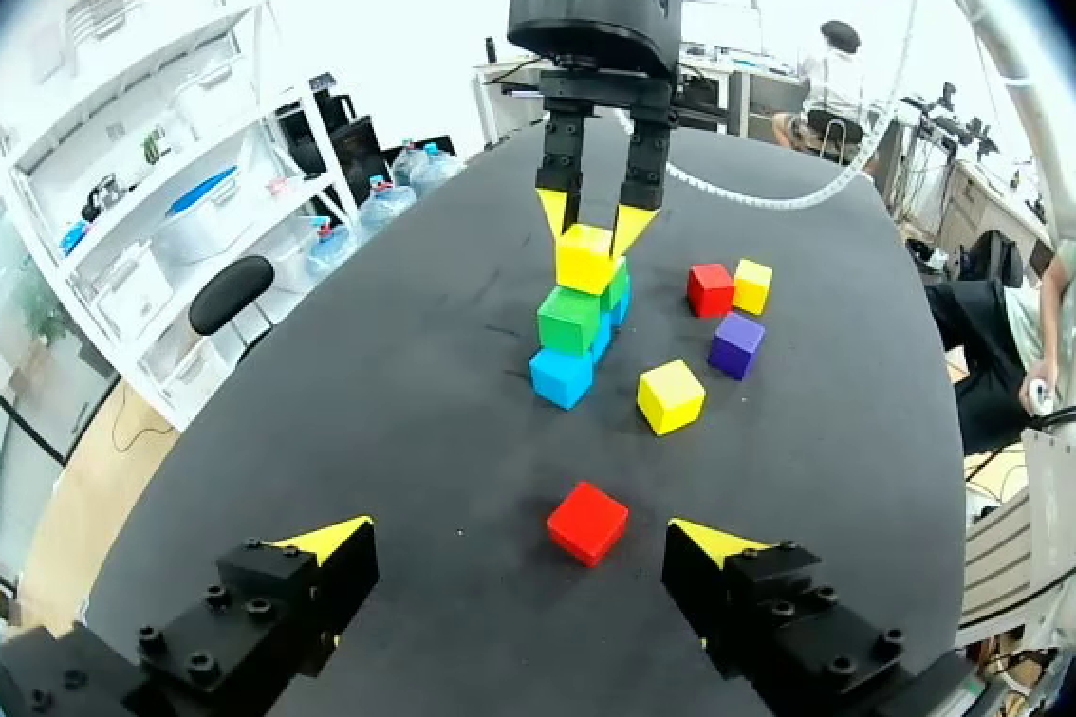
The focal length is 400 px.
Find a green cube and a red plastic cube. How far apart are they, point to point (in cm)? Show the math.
Green cube: at (568, 313), depth ~ 23.8 cm
Red plastic cube: at (589, 520), depth ~ 18.7 cm
Difference in the image plane ~ 10.9 cm
Depth difference = 23.8 - 18.7 = 5.1 cm
Distance = sqrt(difference in the image plane**2 + depth difference**2) = sqrt(10.9**2 + 5.1**2) = 12.0 cm
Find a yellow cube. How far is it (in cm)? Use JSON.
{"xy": [670, 389], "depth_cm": 22.7}
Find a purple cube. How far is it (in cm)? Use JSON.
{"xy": [737, 340], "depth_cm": 24.1}
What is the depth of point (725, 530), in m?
0.19
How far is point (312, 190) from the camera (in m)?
1.31
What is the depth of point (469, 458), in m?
0.26
